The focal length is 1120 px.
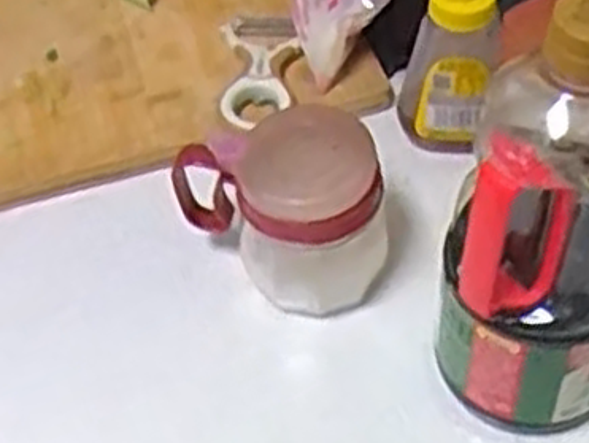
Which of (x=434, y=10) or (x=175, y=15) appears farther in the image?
(x=175, y=15)

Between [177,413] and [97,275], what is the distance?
0.363 feet

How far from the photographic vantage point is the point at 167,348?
678mm

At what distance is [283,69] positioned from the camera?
30.18 inches

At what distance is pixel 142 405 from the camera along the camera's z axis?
66.0 centimetres

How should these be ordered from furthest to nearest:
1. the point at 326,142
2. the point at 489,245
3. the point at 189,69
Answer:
the point at 189,69 > the point at 326,142 > the point at 489,245

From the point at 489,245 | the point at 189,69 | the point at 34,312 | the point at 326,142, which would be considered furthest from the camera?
the point at 189,69

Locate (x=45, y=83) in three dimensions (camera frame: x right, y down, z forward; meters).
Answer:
(-0.175, -0.097, 0.791)

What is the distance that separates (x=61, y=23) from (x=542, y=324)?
0.452 meters

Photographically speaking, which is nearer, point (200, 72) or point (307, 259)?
point (307, 259)

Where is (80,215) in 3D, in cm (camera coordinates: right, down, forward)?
(-13.9, -0.4, 73.4)

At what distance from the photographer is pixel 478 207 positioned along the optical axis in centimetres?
50.0

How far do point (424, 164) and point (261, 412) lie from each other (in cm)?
22.5

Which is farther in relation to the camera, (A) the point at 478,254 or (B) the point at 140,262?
(B) the point at 140,262

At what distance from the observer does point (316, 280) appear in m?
0.658

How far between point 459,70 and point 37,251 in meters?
0.290

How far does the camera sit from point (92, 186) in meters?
0.740

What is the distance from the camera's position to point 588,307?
521 millimetres

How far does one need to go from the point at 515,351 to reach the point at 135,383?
23.7 cm

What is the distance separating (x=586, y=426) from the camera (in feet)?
2.031

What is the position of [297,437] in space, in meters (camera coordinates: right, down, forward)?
(0.002, 0.121, 0.635)

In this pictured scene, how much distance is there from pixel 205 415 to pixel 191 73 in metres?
0.245

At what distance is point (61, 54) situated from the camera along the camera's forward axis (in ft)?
2.649
